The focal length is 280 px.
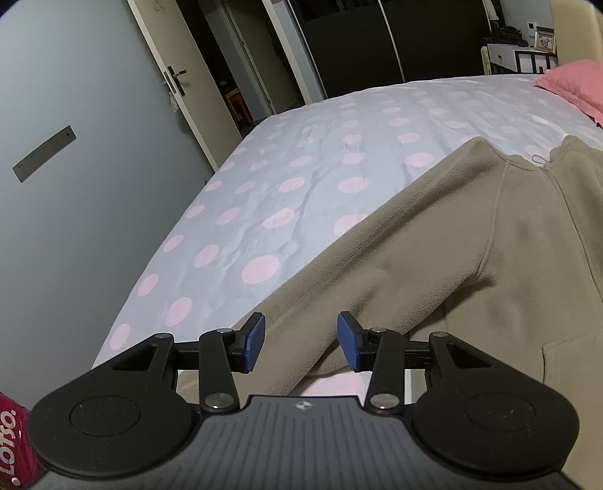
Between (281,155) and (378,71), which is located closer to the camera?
(281,155)

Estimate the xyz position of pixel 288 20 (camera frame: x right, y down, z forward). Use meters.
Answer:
(-0.112, -1.833, 1.658)

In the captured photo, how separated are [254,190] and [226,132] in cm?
175.2

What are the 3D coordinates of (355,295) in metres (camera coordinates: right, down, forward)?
(0.065, 0.053, 0.340)

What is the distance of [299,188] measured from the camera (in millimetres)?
688

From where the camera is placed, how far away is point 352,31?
1.701 meters

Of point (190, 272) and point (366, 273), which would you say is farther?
point (190, 272)

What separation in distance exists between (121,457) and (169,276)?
0.634 meters

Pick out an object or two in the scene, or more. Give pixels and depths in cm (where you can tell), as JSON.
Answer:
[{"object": "tan fleece jacket", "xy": [471, 241], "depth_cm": 31.4}, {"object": "polka-dot bed sheet", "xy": [302, 158], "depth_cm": 83.0}, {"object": "door", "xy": [176, 86], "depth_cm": 152.6}, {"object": "pink pillow", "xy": [572, 86]}]

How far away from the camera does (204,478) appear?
0.118 ft

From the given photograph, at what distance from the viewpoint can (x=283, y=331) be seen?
0.342 meters

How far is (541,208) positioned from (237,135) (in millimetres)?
2541

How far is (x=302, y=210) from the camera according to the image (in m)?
0.607

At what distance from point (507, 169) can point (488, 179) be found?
0.159ft

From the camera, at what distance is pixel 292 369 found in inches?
11.89

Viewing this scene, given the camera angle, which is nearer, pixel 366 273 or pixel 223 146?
pixel 366 273

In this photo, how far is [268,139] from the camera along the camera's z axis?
1.121 m

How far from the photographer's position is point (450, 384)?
61 millimetres
